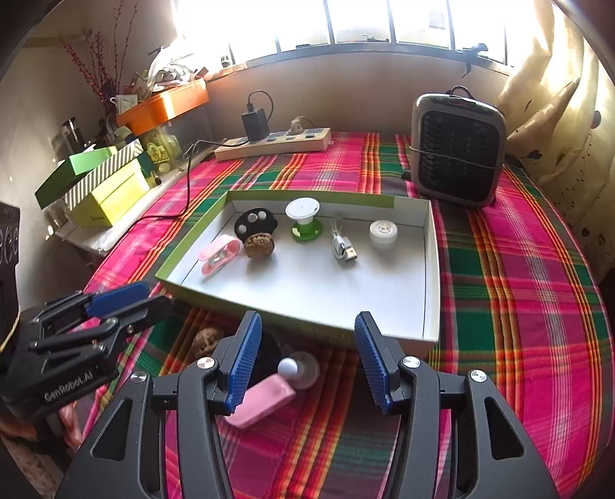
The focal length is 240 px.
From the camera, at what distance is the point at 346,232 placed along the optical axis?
243 millimetres

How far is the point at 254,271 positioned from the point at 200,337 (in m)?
0.09

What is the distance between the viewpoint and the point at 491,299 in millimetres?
159

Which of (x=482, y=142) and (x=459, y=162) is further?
(x=459, y=162)

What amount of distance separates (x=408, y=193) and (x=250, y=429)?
12.09 inches

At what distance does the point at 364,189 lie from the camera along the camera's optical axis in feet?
0.98

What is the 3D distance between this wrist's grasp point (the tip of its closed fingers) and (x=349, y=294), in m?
0.07

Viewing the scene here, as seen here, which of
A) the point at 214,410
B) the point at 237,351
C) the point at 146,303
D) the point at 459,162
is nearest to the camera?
the point at 214,410

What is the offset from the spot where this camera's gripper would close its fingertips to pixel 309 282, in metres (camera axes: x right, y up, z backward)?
(0.003, 0.015, -0.079)

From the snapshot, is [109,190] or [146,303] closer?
[146,303]

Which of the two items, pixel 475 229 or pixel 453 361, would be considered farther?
pixel 475 229

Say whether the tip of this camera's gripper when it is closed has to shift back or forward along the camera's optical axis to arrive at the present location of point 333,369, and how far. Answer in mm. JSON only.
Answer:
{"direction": "forward", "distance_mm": 24}

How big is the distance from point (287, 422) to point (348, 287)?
0.390ft

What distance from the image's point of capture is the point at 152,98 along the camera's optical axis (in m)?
0.37

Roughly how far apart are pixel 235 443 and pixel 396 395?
12.7 centimetres

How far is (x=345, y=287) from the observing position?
19.8cm

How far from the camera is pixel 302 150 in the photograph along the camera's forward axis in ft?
1.39

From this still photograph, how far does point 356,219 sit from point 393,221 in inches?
1.59

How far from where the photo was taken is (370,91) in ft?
1.40

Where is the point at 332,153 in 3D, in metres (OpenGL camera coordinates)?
(0.048, 0.190, -0.401)

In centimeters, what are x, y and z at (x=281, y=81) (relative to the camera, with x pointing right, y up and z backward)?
(-6.1, 44.0, -46.9)

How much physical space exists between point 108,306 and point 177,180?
1.416ft

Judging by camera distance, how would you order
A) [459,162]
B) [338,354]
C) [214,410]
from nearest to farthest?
[214,410], [338,354], [459,162]

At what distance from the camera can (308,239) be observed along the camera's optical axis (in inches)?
9.62

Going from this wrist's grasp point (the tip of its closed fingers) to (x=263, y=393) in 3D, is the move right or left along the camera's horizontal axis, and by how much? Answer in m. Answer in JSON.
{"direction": "left", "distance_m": 0.027}

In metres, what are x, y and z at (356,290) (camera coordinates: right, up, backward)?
(0.043, -0.028, -0.194)

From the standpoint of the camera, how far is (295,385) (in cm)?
13.9
